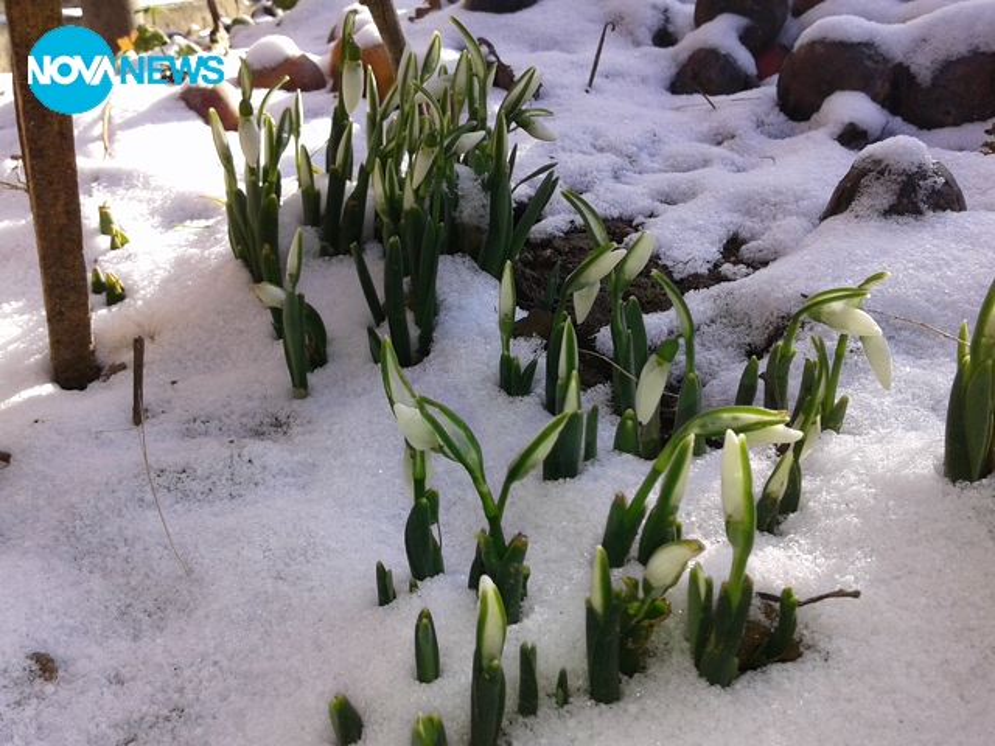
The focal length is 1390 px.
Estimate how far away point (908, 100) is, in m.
0.810
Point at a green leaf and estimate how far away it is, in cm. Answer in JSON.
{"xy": [978, 418], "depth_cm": 41.4}
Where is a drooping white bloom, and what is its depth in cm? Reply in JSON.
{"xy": [736, 477], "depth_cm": 35.9}
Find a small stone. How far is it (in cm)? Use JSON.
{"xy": [896, 182], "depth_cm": 61.0}
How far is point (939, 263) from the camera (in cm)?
56.6
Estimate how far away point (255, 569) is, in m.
0.450
